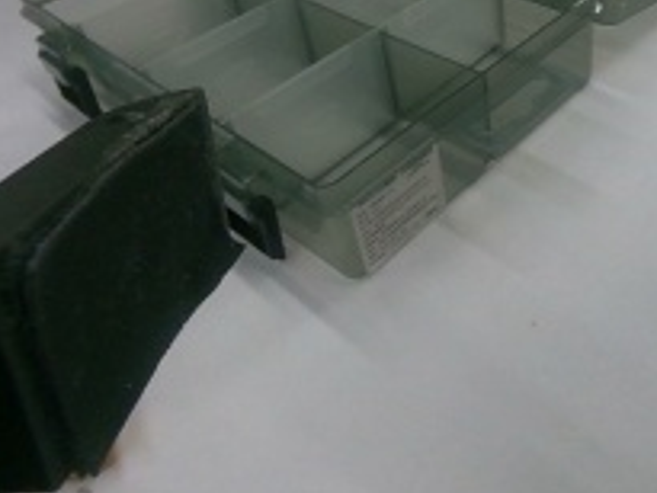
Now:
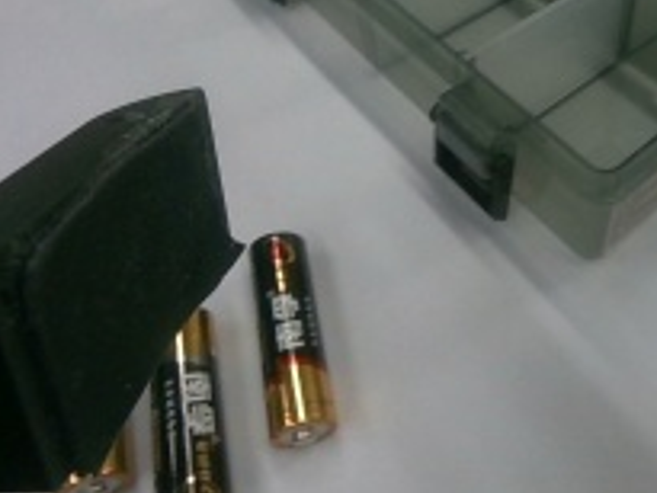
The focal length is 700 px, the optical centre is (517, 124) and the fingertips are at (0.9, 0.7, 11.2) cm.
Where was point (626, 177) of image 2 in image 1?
[350, 189]
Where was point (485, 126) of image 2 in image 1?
[243, 176]
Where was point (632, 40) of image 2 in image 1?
[402, 99]
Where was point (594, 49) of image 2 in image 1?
[365, 110]
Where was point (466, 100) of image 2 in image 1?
[227, 158]
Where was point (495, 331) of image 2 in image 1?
[271, 351]
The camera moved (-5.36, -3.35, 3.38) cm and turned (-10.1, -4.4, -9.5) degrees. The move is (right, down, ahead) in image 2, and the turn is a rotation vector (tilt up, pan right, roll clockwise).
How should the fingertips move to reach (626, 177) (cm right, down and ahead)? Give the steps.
In image 1: (350, 189)
Lens distortion: small
Corrected for the turn = (350, 189) rotated by (10.1, 4.4, 9.5) degrees = (407, 42)
Shift in x = 407 - 626 = -219 px
Pixels from centre = 407 - 517 = -110 px
Depth = (focal length · move right - pixels from centre · move ahead) / shift = (700 · (-5.36) - (-110) · 3.38) / (-219) = (-3752 - (-371.8)) / (-219) = -3380.2 / (-219) = 15.4 cm
Right of the camera = (x - centre x) · depth / focal length = (626 - 517) · 15.4 / 700 = 2.4 cm
Down from the camera = (y - centre y) · depth / focal length = (177 - 124) · 15.4 / 700 = 1.2 cm
Offset = (right, down, depth) - fingertips = (2.4, 1.2, 15.4) - (0.9, 0.7, 11.2) = (1.5, 0.5, 4.2) cm
Between the fingers? no
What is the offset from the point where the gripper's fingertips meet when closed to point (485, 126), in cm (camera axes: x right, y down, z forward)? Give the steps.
In image 1: (243, 176)
Lens distortion: small
Corrected for the turn = (243, 176) rotated by (10.1, 4.4, 9.5) degrees = (307, 12)
Shift in x = 307 - 485 = -178 px
Pixels from centre = 307 - 517 = -210 px
Depth = (focal length · move right - pixels from centre · move ahead) / shift = (700 · (-5.36) - (-210) · 3.38) / (-178) = (-3752 - (-709.8)) / (-178) = -3042.2 / (-178) = 17.1 cm
Right of the camera = (x - centre x) · depth / focal length = (485 - 517) · 17.1 / 700 = -0.8 cm
Down from the camera = (y - centre y) · depth / focal length = (126 - 124) · 17.1 / 700 = 0.0 cm
Offset = (right, down, depth) - fingertips = (-0.8, 0.0, 17.1) - (0.9, 0.7, 11.2) = (-1.7, -0.7, 5.9) cm
Between the fingers? no
